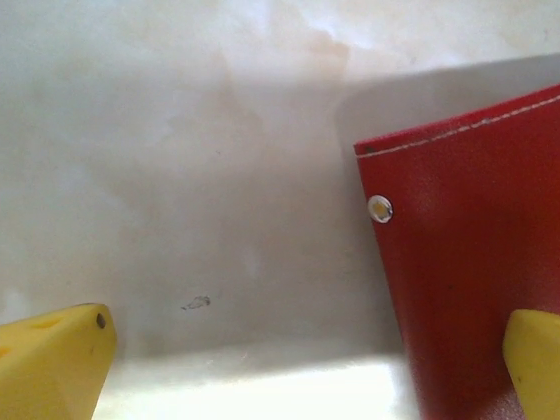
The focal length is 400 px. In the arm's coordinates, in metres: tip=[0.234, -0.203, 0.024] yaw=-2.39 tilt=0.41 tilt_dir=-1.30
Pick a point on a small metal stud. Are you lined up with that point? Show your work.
Small metal stud: pixel (380, 209)
Spot straight below the gripper: (299, 304)
Gap right in the picture ≈ 0.016 m
Gap up in the picture ≈ 0.029 m
Picture right, in the arm's axes = (cos(yaw), sin(yaw)) = (cos(-2.39), sin(-2.39)) = (-0.731, -0.683)
Picture up, in the arm's axes = (-sin(yaw), cos(yaw)) = (0.683, -0.731)
Move = gap right × picture right + gap up × picture up = 0.016 × (-0.731, -0.683) + 0.029 × (0.683, -0.731) = (0.008, -0.032) m
Goal = tip + move = (0.234, -0.203) + (0.008, -0.032) = (0.242, -0.235) m
Length of the move = √(0.008² + (-0.032)²) = 0.033 m
Lined up (within 0.02 m)? 0.033 ≥ 0.02, so no
